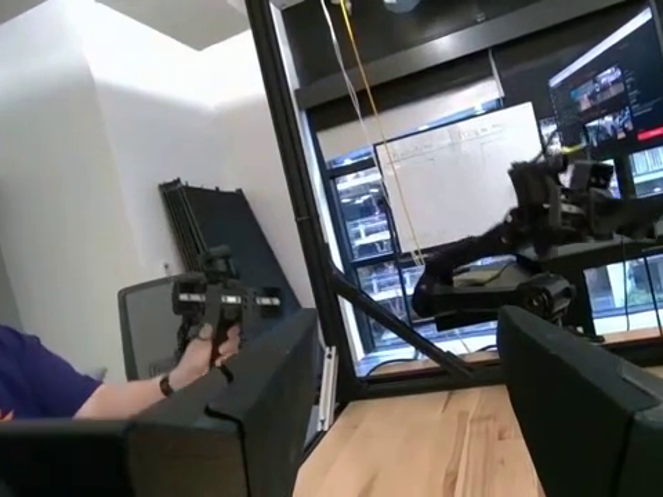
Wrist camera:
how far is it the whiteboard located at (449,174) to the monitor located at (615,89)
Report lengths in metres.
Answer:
2.12
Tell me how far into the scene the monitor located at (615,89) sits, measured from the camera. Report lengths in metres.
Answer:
1.12
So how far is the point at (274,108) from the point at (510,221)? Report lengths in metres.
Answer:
0.47
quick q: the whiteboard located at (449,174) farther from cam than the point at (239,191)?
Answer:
No
